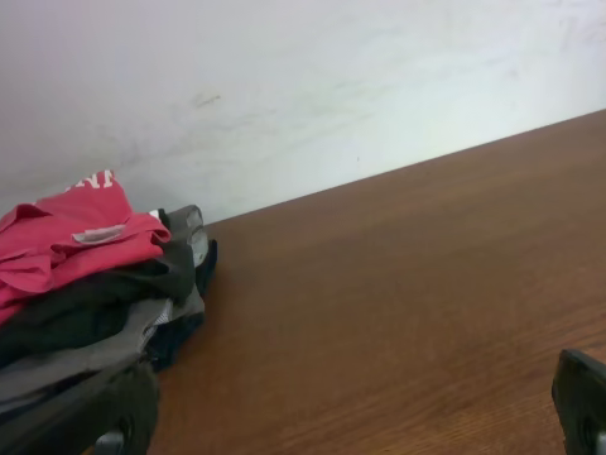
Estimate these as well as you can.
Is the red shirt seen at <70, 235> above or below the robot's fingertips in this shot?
In the shot, the red shirt seen at <70, 235> is above the robot's fingertips.
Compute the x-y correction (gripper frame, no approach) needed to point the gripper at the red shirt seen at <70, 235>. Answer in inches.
The in-plane displacement from the gripper axis to the red shirt seen at <70, 235> amounts to 10.0 inches left and 3.6 inches down.
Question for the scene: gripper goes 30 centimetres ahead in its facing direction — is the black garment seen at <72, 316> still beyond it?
No
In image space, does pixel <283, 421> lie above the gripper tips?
No.
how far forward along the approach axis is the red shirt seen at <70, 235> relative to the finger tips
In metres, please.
0.247 metres more.
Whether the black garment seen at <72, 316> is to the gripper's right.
No
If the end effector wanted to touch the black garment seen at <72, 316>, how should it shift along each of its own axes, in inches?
Move the gripper 9.0 inches left, 5.3 inches down and 7.5 inches forward.
